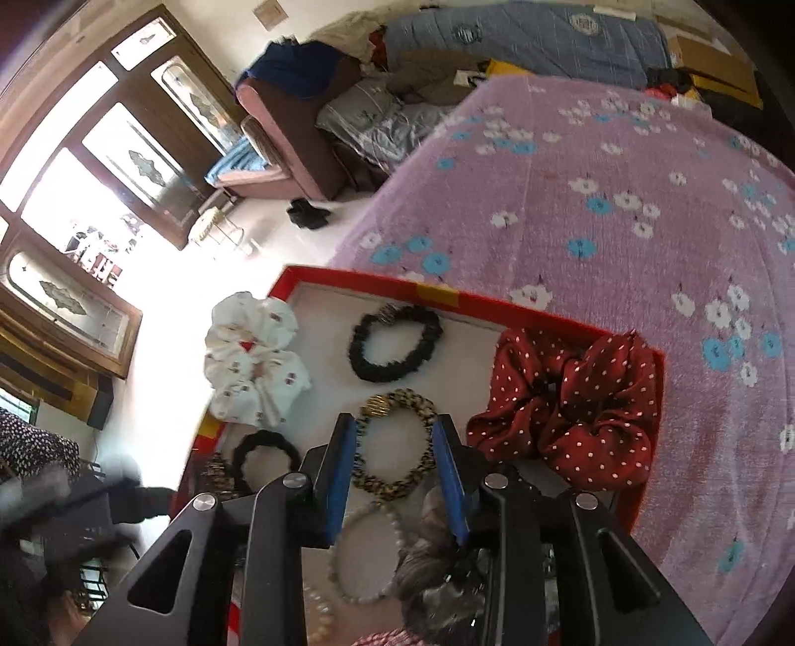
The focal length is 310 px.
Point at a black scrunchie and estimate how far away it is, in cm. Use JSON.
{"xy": [373, 373], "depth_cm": 18.2}
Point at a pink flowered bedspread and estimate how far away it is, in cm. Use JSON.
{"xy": [600, 205], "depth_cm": 18.8}
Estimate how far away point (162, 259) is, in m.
2.70
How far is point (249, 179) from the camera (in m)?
1.79
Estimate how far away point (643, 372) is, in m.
0.10
